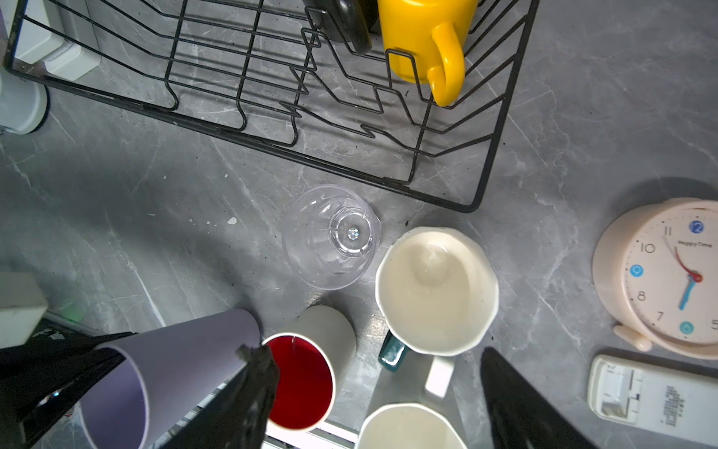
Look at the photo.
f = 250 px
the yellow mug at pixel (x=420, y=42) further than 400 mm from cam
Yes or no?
No.
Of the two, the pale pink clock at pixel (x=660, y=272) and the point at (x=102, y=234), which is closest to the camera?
pale pink clock at pixel (x=660, y=272)
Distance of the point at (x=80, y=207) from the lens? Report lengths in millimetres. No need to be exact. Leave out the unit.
372
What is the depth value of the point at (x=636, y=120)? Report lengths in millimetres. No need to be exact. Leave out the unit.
251
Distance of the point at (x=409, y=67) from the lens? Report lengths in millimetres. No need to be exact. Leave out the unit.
232
